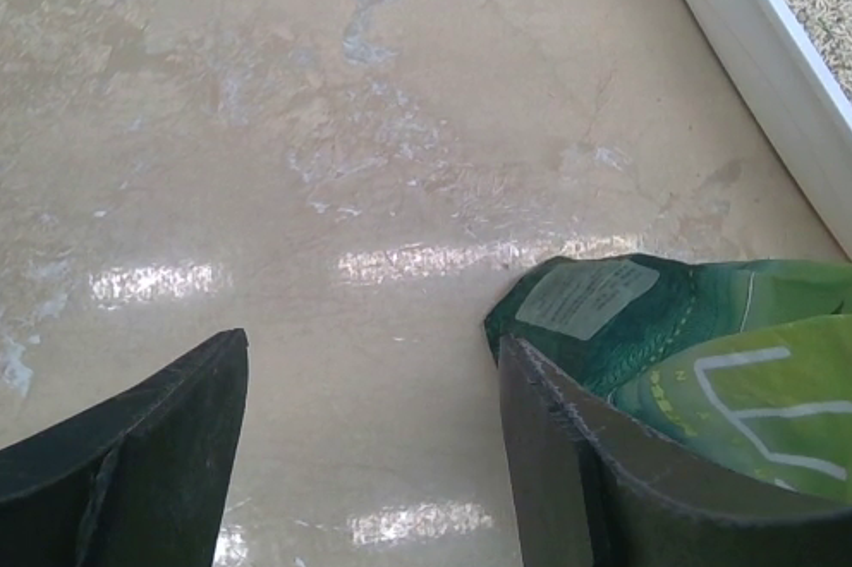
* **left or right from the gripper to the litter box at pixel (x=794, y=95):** right
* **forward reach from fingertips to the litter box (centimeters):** 22
